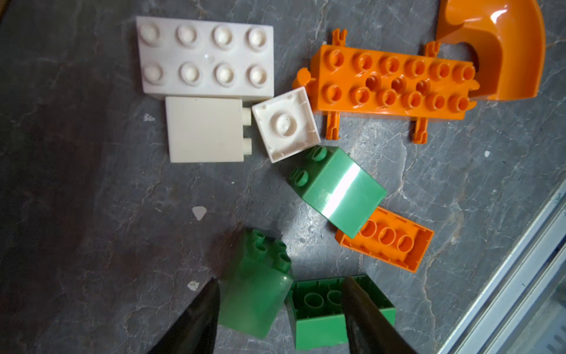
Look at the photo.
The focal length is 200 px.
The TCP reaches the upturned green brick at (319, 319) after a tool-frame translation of 22 mm right, 35 mm down and 6 mm forward.
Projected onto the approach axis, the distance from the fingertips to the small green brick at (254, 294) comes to 6 mm.
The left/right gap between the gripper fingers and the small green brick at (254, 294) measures 14 mm left.
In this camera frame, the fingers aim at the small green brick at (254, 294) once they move down.
